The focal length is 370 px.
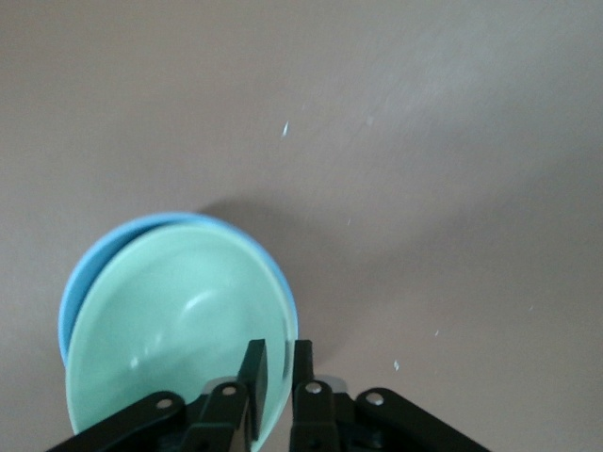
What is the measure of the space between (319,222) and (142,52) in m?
0.169

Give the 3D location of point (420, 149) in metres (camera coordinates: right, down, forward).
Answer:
(0.082, -0.055, 0.255)

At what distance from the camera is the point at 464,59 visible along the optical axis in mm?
250

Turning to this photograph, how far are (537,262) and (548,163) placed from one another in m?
0.071

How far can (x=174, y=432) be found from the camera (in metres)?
0.105

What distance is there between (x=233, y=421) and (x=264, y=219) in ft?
0.558

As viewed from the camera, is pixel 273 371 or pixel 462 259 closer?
pixel 273 371

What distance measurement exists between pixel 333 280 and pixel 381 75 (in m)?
0.147

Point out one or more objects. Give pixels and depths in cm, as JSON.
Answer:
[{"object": "blue bowl", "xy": [83, 273], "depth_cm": 20.5}, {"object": "green bowl", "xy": [170, 319], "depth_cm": 22.9}]

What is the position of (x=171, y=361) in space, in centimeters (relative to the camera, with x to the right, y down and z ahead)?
(-8.2, 8.3, 22.4)

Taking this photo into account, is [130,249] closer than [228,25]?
Yes

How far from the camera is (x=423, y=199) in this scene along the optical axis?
0.847 ft

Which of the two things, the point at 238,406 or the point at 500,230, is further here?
the point at 500,230

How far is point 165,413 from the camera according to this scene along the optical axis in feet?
0.344

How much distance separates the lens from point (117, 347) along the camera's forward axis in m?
0.207

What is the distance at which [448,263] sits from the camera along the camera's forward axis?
262 millimetres

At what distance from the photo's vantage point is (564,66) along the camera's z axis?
25.0cm

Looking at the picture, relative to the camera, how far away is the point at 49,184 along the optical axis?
0.837 feet
